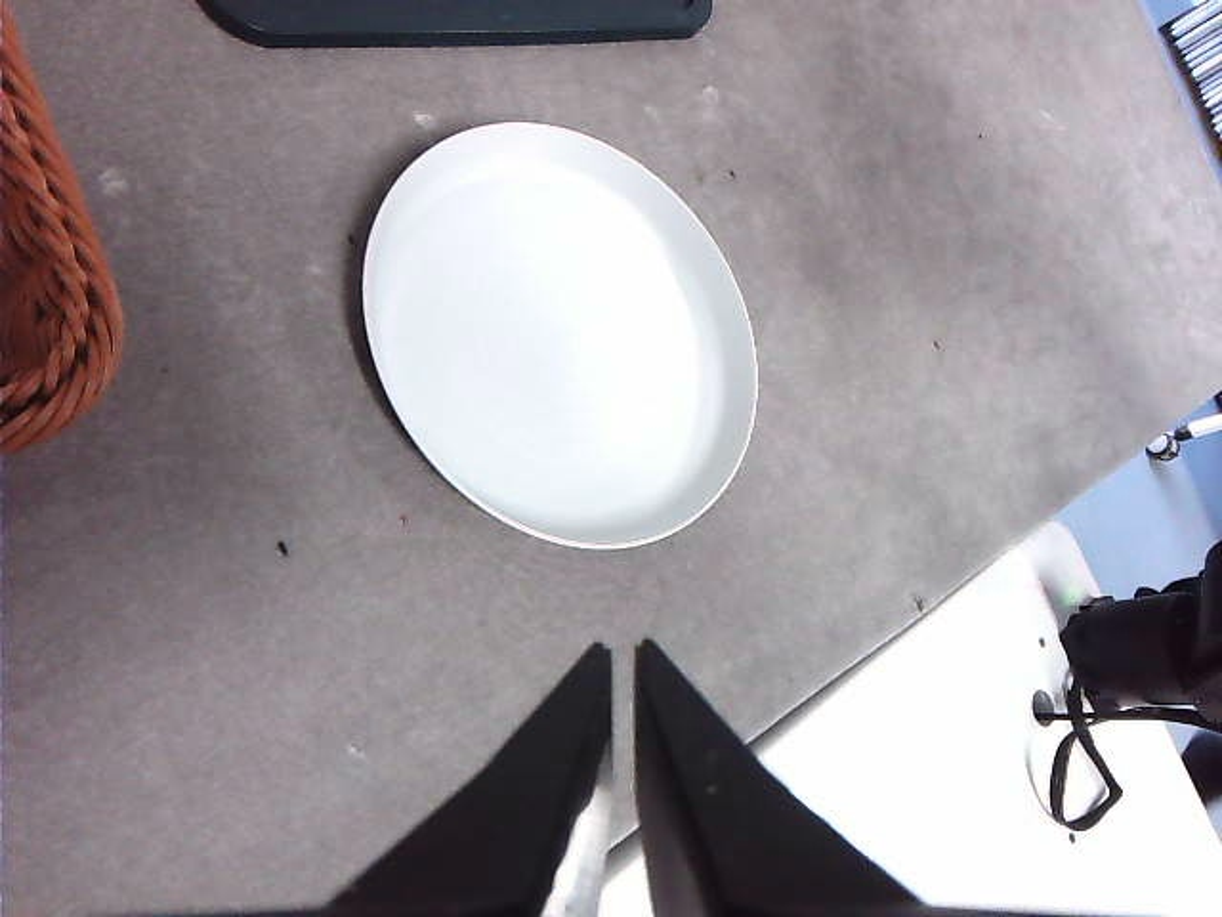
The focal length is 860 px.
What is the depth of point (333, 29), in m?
0.35
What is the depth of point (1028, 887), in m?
0.46
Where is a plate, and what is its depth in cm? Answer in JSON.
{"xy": [558, 323], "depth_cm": 37.3}
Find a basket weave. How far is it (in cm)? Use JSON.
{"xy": [62, 316], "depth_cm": 22.1}
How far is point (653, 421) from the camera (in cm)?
38.8
